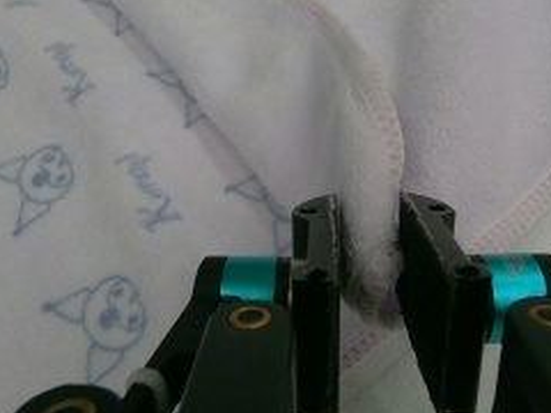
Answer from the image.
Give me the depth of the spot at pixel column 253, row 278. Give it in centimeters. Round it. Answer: Approximately 8 cm.
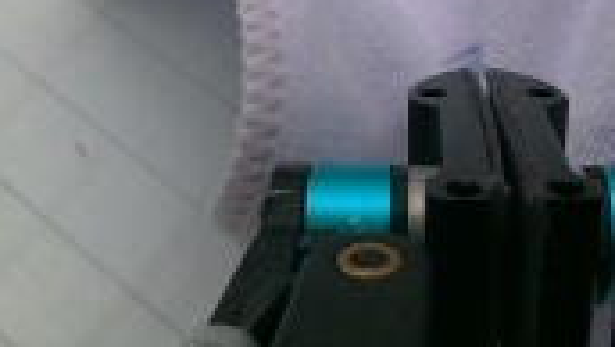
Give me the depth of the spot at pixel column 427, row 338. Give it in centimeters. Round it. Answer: Approximately 6 cm.
